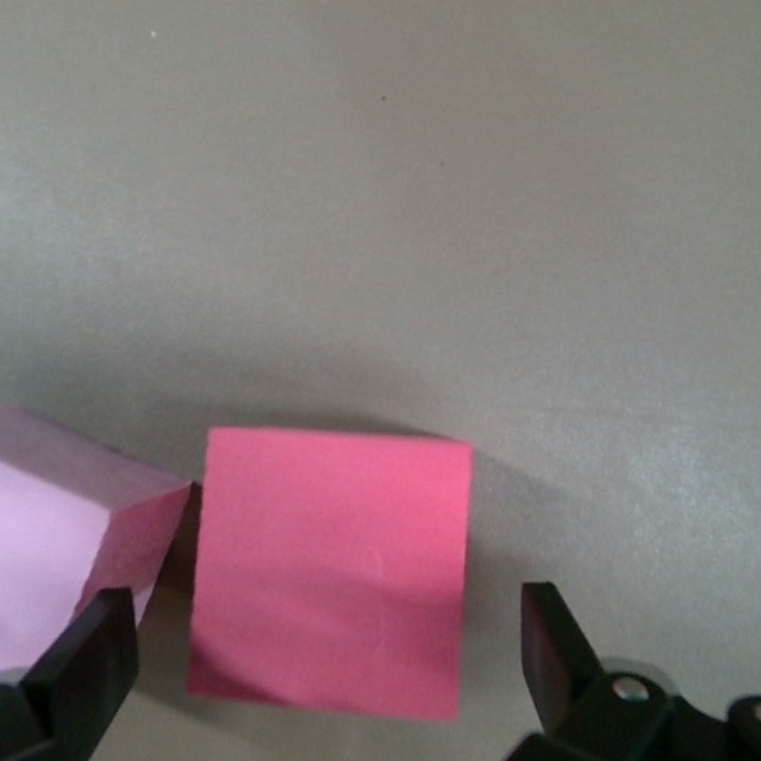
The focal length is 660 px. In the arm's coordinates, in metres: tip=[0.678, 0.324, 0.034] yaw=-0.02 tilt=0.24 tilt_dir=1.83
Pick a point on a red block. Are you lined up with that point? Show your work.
Red block: at (331, 566)
Where the gripper would land: (330, 595)
Gap right in the picture ~ 0.004 m
Gap up in the picture ~ 0.012 m
Picture right, in the arm's axes = (cos(yaw), sin(yaw)) = (cos(-0.02), sin(-0.02)) = (1.000, -0.020)
Picture up, in the arm's axes = (-sin(yaw), cos(yaw)) = (0.020, 1.000)
Move = gap right * picture right + gap up * picture up = 0.004 * (1.000, -0.020) + 0.012 * (0.020, 1.000) = (0.004, 0.012) m
New position = tip + move = (0.678, 0.324) + (0.004, 0.012) = (0.682, 0.336) m
Distance to move = sqrt(0.004**2 + 0.012**2) = 0.013 m
Lined up (within 0.02 m)? 0.013 < 0.02, so yes
